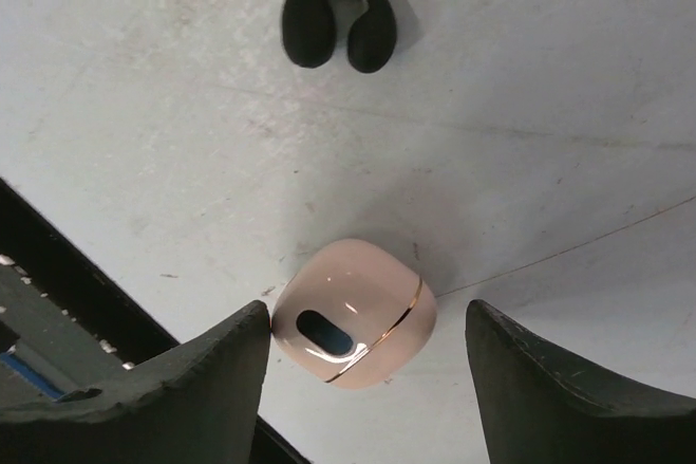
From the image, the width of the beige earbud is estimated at 43 millimeters.
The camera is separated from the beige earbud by 131 millimeters.
